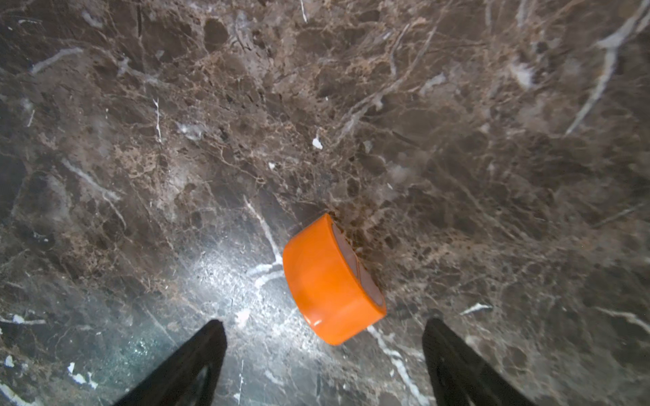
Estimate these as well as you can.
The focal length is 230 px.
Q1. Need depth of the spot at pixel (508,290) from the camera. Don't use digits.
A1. one hundred thirty-eight millimetres

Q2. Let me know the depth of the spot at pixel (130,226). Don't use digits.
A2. one hundred fifty-eight millimetres

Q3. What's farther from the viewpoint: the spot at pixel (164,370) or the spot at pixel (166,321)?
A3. the spot at pixel (166,321)

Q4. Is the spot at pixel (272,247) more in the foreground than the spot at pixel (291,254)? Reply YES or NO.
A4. NO

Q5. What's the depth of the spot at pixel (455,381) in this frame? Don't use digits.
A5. seventy-three millimetres

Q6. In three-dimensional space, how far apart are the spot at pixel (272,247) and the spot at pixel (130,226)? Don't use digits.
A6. one hundred two millimetres

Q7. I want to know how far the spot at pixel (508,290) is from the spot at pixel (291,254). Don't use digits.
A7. one hundred thirty-two millimetres

